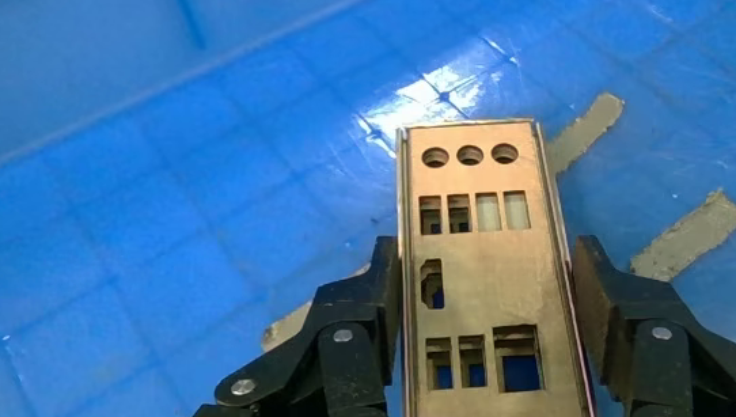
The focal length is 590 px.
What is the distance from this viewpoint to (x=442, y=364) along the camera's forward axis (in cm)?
15.1

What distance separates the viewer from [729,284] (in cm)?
17.3

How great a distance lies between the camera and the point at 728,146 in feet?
0.671

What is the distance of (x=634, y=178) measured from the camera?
0.660 feet

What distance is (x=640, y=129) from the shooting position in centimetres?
21.4

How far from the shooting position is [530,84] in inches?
9.13

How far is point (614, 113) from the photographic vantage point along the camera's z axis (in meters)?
0.218

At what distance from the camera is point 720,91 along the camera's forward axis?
0.220 m
